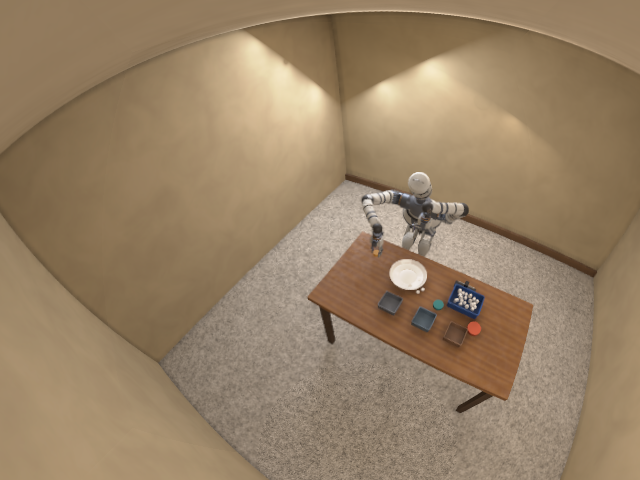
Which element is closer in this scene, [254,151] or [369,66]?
[254,151]

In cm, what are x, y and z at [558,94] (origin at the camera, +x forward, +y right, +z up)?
(159.2, 214.4, 130.8)

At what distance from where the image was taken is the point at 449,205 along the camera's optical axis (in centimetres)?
151.2

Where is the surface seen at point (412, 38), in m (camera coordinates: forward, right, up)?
(2.154, 0.922, 2.008)

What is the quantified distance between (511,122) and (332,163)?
230.0 cm

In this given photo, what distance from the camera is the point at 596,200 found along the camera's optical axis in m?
1.84

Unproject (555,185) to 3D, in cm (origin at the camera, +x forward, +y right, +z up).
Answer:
(213.2, 246.4, 57.0)

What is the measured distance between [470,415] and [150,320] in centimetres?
287.7

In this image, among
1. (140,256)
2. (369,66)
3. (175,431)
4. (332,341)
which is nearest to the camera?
(175,431)

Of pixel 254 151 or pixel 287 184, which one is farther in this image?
pixel 287 184

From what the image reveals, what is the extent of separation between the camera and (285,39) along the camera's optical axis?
2158 millimetres

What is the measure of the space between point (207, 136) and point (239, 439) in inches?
98.18

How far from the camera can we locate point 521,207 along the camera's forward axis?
2575mm

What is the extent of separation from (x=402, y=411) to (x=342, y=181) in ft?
10.27

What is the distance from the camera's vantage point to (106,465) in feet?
1.57

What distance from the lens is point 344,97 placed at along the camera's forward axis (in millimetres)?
3155

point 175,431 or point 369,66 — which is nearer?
point 175,431

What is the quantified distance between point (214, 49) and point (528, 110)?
9.198 feet

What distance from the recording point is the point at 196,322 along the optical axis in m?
2.64

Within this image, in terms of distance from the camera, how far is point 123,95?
1.32 metres

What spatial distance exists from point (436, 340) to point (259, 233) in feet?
6.99

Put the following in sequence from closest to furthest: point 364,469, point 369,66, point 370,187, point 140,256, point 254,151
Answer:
point 364,469 → point 140,256 → point 254,151 → point 369,66 → point 370,187

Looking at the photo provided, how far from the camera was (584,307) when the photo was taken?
2041 mm
